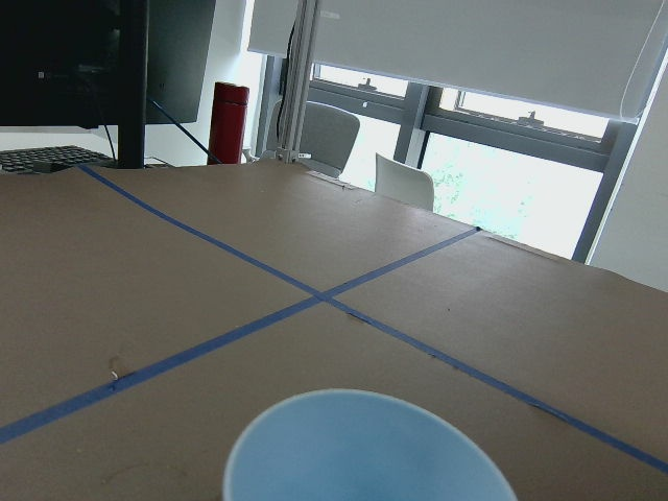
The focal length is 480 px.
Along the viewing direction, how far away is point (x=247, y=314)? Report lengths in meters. It's about 0.363 meters away.
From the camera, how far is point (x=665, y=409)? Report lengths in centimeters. The camera is 34.9 centimeters from point (x=665, y=409).
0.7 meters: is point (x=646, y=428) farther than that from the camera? no
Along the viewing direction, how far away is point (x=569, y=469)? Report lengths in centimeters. It's 27.1 centimeters away.
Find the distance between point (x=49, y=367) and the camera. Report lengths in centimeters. The camera is 26.7 centimeters from point (x=49, y=367).
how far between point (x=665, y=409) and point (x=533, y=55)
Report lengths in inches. Around 58.6 inches, point to point.
